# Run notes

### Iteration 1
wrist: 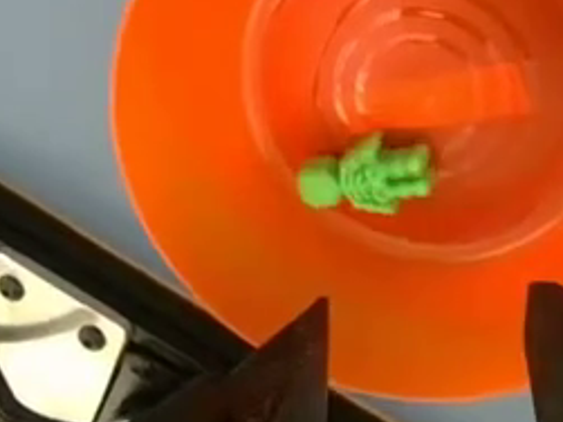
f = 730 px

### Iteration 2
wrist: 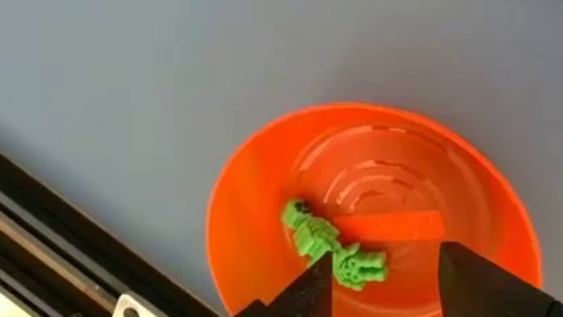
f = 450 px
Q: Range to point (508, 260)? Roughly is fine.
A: Approx. 15 cm
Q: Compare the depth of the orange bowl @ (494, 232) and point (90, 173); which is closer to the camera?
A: The orange bowl @ (494, 232)
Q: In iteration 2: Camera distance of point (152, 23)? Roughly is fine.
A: Approx. 21 cm
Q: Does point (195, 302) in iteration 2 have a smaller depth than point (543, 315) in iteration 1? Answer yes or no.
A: No
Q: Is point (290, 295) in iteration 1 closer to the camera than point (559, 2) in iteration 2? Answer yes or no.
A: No
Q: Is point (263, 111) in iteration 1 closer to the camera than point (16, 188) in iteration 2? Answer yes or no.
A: Yes
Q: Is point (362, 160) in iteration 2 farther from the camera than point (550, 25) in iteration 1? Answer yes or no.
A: Yes
